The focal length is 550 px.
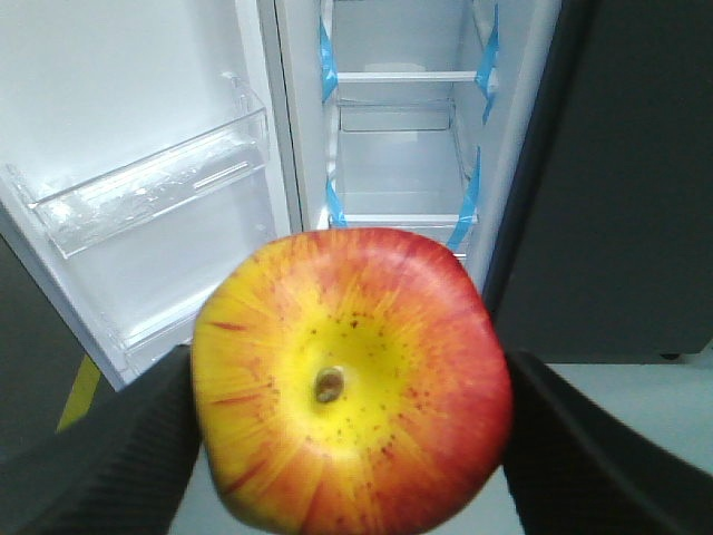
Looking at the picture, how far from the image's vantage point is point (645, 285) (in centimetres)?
104.0

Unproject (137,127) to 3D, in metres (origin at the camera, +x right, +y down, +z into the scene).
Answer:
(-0.249, -0.142, 0.636)

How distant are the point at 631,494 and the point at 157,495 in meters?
0.077

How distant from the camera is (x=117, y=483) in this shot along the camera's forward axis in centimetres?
8.4

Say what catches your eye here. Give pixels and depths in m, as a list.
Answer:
- apple (351, 385): 0.105 m

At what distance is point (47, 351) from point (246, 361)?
4.674ft

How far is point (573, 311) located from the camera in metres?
1.105

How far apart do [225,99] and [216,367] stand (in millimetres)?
627

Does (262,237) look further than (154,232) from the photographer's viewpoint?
Yes

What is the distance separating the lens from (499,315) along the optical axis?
1.124 m

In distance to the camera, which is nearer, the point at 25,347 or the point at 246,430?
the point at 246,430

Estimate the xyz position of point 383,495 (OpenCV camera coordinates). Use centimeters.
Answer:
(0.5, 4.3, 9.7)

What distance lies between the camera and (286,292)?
4.22 inches

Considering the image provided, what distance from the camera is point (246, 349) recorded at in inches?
4.00

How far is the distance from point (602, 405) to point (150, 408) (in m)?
1.273

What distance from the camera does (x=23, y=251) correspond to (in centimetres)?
64.0

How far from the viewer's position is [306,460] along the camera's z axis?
0.320 ft

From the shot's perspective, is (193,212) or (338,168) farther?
(338,168)
